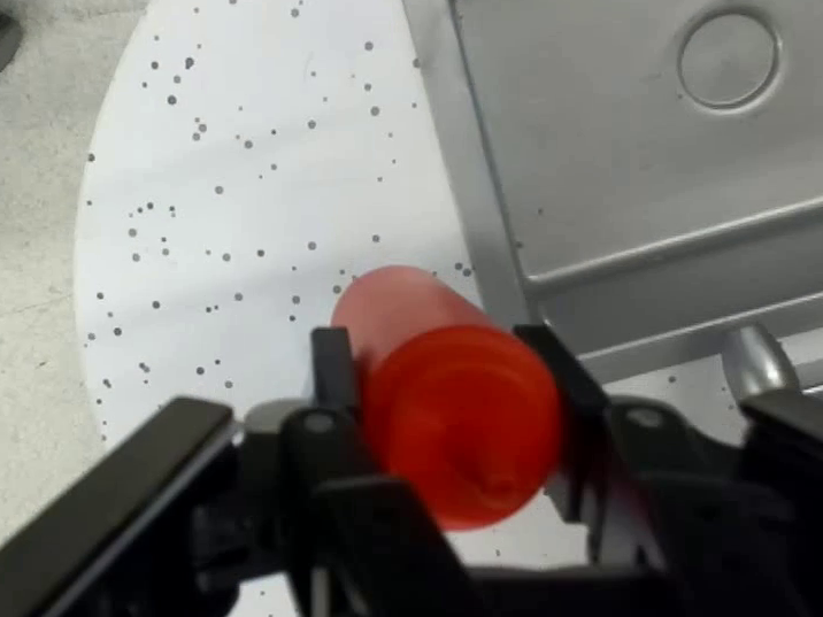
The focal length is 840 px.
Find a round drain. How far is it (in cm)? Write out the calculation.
Location: (728, 59)
Opposite edges: (702, 16), (753, 101)
Span in the image = √((753 - 702)² + (101 - 16)²) = 99 px
Physical span ≈ 4.1 cm
Distance = focal length · physical span / span in the image = 840 · 4.1 / 99 = 34.8 cm
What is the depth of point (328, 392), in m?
0.139
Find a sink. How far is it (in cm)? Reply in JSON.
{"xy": [597, 138], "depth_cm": 35.2}
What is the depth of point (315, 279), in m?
0.310
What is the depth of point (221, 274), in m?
0.313
